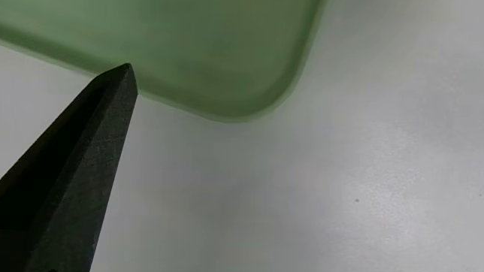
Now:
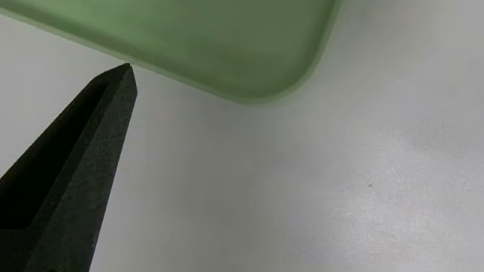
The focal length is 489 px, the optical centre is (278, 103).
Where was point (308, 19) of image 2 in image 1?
[289, 31]
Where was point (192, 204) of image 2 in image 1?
[176, 222]
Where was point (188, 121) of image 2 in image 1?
[168, 139]
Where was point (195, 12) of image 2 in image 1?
[171, 27]
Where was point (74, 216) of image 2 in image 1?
on the gripper
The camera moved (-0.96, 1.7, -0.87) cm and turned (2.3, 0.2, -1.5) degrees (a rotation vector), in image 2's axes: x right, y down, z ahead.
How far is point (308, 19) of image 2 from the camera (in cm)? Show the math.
Match in image 1: (289, 31)
Lens distortion: small
With the camera's turn undone = (289, 31) rotated by (-2.3, -0.2, 1.5) degrees = (289, 51)
Shift in y = 51 - 19 = 32 px
Pixels from centre = 51 - 103 = -52 px
Depth = (focal length * move down - pixels from centre * move ahead) / shift = (489 * 1.7 - (-52) * (-0.87)) / 32 = (831.3 - 45.24) / 32 = 786.06 / 32 = 24.6 cm
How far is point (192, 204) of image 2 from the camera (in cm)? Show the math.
Match in image 1: (176, 222)
Lens distortion: small
With the camera's turn undone = (176, 222) rotated by (-2.3, -0.2, 1.5) degrees = (170, 240)
Shift in y = 240 - 204 = 36 px
Pixels from centre = 240 - 103 = 137 px
Depth = (focal length * move down - pixels from centre * move ahead) / shift = (489 * 1.7 - 137 * (-0.87)) / 36 = (831.3 - (-119.19)) / 36 = 950.49 / 36 = 26.4 cm
